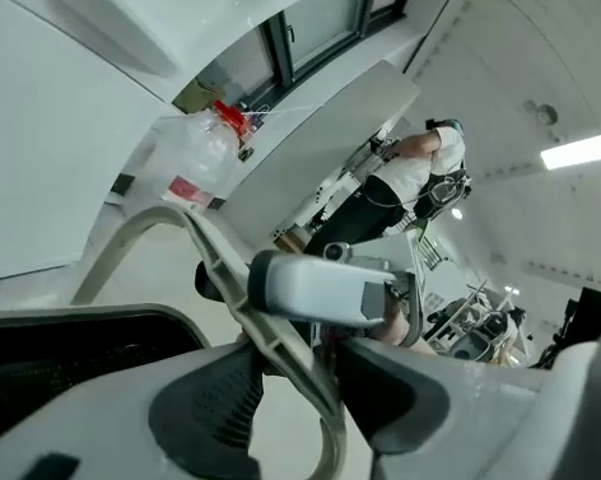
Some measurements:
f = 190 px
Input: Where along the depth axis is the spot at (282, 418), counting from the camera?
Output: 377 mm
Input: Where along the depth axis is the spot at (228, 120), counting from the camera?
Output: 520 mm
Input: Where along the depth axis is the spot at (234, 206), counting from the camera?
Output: 1376 mm
